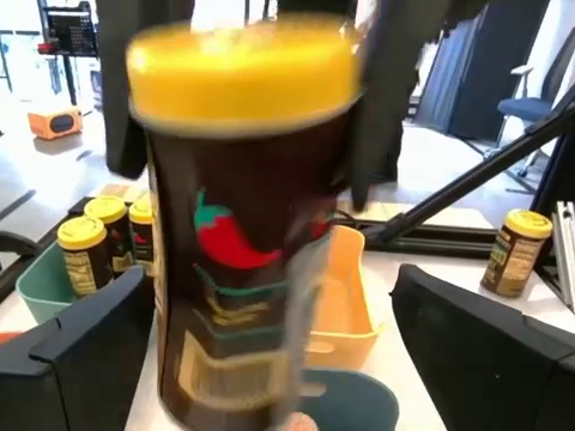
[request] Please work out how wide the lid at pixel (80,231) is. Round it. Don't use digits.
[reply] Five centimetres
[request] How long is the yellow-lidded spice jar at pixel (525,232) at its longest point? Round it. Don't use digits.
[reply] Eleven centimetres
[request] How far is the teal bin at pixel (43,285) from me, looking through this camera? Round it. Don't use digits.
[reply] Forty-two centimetres
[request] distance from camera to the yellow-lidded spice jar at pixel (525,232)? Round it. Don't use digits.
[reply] Forty-six centimetres
